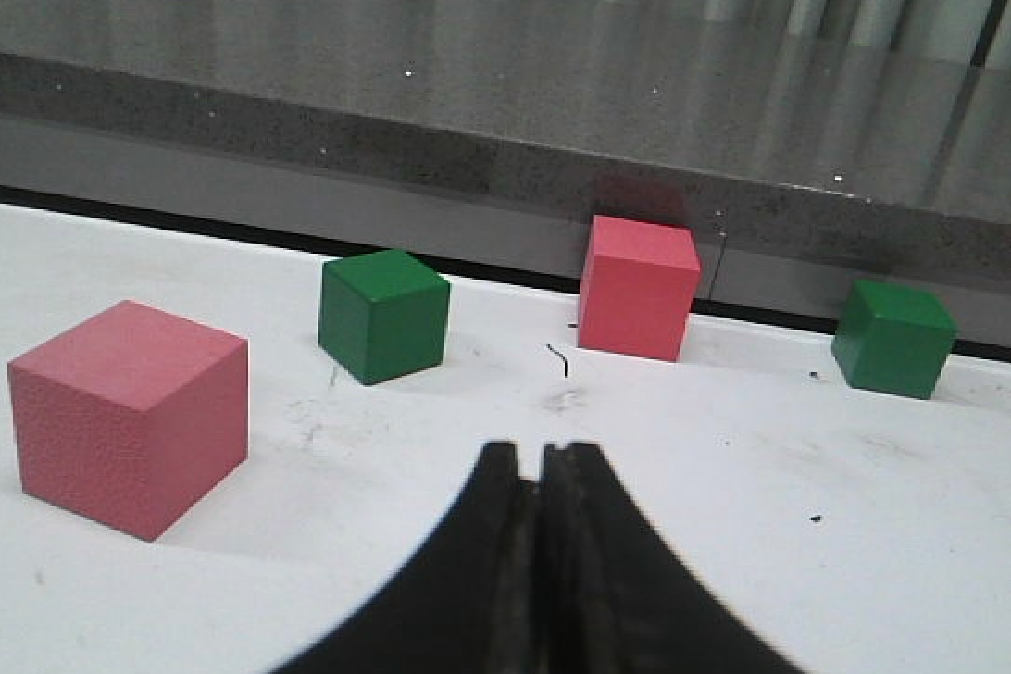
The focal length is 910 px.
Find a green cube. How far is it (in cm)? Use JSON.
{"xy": [384, 304], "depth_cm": 43.7}
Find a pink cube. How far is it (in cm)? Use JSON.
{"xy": [132, 402], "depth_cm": 31.7}
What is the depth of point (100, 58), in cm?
55.1
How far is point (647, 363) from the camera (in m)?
0.520
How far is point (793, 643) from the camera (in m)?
0.348
